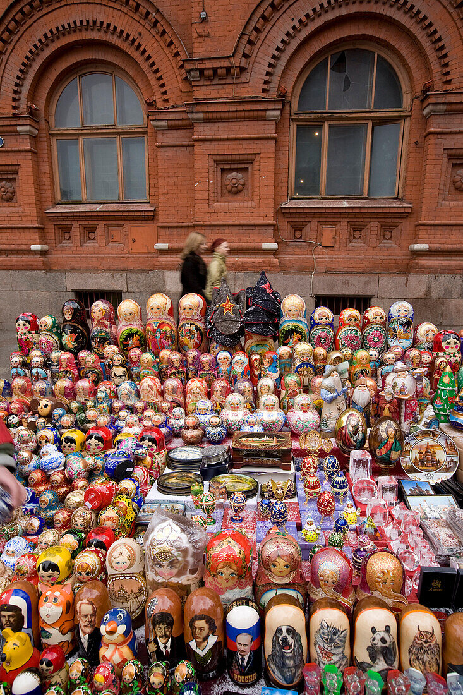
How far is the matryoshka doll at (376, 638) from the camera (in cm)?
198.3
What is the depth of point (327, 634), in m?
2.02
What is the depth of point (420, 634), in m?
1.97
